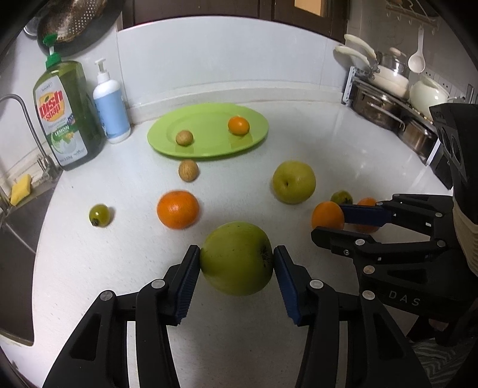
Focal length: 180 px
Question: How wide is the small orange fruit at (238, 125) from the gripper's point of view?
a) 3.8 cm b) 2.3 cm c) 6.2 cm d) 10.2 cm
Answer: a) 3.8 cm

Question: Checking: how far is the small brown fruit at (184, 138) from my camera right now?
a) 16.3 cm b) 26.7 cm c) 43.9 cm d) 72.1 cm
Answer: b) 26.7 cm

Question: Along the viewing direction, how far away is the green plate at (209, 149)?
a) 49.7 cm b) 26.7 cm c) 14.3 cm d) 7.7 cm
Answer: b) 26.7 cm

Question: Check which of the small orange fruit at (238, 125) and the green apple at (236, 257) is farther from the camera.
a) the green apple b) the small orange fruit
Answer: b) the small orange fruit

